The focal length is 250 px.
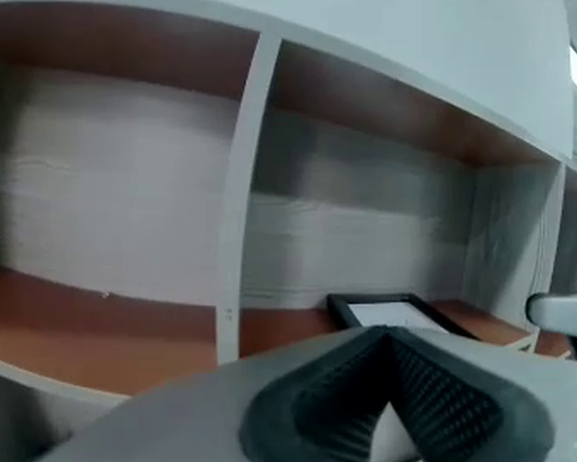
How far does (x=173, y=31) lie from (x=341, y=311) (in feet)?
0.848

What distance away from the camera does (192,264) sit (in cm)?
26.0

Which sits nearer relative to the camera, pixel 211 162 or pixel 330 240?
pixel 211 162

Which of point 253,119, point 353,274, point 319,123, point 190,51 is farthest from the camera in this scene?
point 353,274

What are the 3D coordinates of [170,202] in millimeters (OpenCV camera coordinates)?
(-111, -24, 248)

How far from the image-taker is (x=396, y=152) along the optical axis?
0.267m

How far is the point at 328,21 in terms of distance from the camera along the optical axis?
0.226 m

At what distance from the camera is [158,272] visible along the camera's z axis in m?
0.256

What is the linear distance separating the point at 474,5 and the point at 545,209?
1.132ft

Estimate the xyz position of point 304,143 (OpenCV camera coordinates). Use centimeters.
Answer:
(1.3, -8.8, 25.4)

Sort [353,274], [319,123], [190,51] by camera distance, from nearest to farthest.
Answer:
[190,51] < [319,123] < [353,274]

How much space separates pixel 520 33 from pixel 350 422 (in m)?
0.599

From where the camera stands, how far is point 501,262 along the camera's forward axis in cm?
24.4

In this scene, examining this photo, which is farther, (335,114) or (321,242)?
(321,242)

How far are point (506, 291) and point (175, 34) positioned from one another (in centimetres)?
39.6

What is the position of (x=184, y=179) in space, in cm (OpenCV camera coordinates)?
(-9.9, -4.6, 24.6)

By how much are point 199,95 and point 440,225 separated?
0.315m

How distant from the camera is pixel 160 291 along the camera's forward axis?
25.9cm

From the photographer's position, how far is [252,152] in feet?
0.409

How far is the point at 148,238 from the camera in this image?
0.249 metres

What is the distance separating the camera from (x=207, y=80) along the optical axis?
0.654ft

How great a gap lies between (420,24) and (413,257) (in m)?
0.310

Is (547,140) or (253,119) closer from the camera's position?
(253,119)
